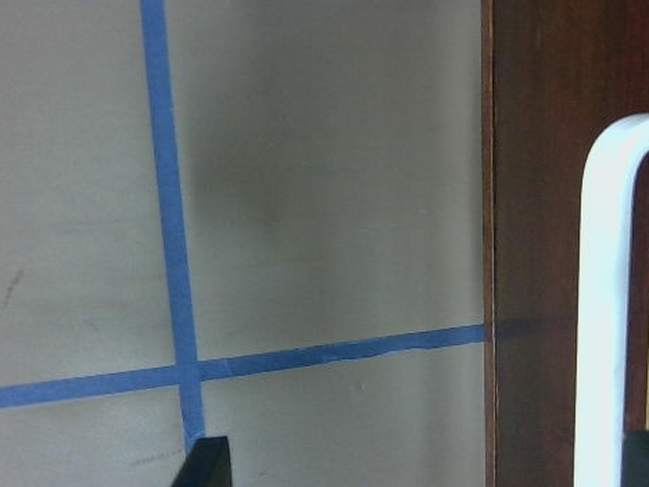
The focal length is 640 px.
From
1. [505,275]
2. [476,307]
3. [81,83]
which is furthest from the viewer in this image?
[476,307]

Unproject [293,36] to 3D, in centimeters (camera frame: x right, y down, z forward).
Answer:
(-1.4, -9.5, 29.5)

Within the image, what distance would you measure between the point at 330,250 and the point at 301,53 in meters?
0.10

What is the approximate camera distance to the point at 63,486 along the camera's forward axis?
314 mm

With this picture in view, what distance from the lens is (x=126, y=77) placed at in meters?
0.28

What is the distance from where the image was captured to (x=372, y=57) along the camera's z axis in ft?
0.99

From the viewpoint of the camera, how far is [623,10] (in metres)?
0.20

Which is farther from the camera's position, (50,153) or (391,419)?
(391,419)

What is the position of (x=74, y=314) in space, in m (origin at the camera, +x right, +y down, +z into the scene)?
(-0.112, 0.032, 0.300)

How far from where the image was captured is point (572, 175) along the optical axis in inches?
9.46

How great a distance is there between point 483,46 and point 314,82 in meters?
0.09

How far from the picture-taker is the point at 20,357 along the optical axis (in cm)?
30.0

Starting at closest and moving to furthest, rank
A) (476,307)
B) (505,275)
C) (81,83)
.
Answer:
1. (81,83)
2. (505,275)
3. (476,307)

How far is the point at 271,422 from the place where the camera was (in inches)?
12.89

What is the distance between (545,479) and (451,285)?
0.333ft

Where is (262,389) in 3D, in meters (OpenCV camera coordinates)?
(-0.030, 0.072, 0.323)

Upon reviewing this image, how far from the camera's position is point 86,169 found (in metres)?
0.29

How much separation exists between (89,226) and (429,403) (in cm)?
19.1

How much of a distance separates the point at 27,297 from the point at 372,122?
175mm

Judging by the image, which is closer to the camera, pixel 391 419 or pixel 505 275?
pixel 505 275

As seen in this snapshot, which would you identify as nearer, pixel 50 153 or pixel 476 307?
pixel 50 153

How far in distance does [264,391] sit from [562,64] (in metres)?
0.20

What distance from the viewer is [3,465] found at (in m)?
0.31
